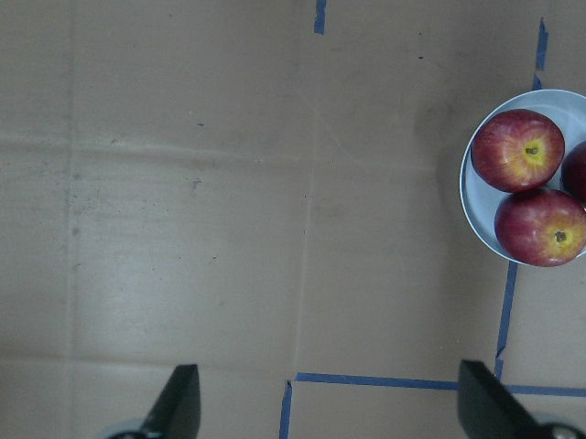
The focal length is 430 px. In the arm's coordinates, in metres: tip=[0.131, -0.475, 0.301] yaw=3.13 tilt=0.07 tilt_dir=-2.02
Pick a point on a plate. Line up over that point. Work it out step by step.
Plate: pixel (562, 105)
Where the gripper would land: (298, 259)
Offset right in the picture ≈ 0.281 m
Offset up in the picture ≈ 0.160 m
Picture right, in the arm's axes = (cos(yaw), sin(yaw)) = (cos(3.13), sin(3.13)) = (-1.000, 0.012)
Picture up, in the arm's axes = (-sin(yaw), cos(yaw)) = (-0.012, -1.000)
Move = offset right × picture right + offset up × picture up = 0.281 × (-1.000, 0.012) + 0.160 × (-0.012, -1.000) = (-0.283, -0.157) m
New position = tip + move = (0.131, -0.475) + (-0.283, -0.157) = (-0.152, -0.632) m
Distance to move = √((-0.283)² + (-0.157)²) = 0.324 m
Lined up to begin with (within 0.02 m)? 0.324 ≥ 0.02, so no
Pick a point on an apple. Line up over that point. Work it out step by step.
Apple: pixel (517, 148)
Where the gripper would land: (298, 259)
Offset right in the picture ≈ 0.200 m
Offset up in the picture ≈ 0.108 m
Picture right, in the arm's axes = (cos(yaw), sin(yaw)) = (cos(3.13), sin(3.13)) = (-1.000, 0.012)
Picture up, in the arm's axes = (-sin(yaw), cos(yaw)) = (-0.012, -1.000)
Move = offset right × picture right + offset up × picture up = 0.200 × (-1.000, 0.012) + 0.108 × (-0.012, -1.000) = (-0.201, -0.106) m
New position = tip + move = (0.131, -0.475) + (-0.201, -0.106) = (-0.070, -0.581) m
Distance to move = √((-0.201)² + (-0.106)²) = 0.227 m
Lined up to begin with (within 0.02 m)? 0.227 ≥ 0.02, so no
